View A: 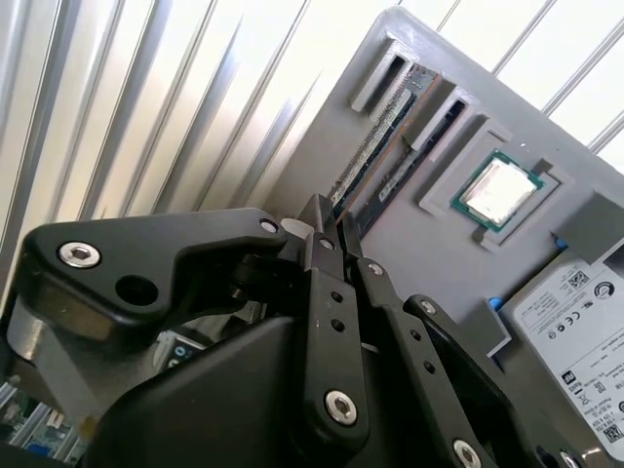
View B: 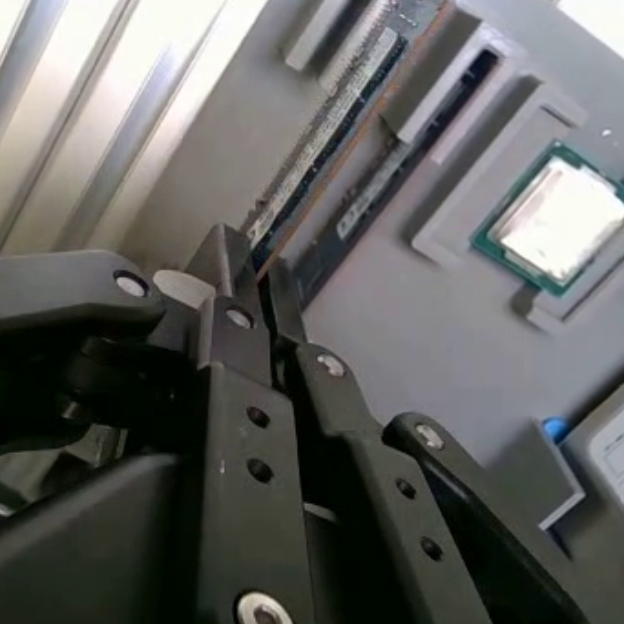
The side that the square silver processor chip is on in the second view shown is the right.
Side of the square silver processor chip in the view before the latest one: right.
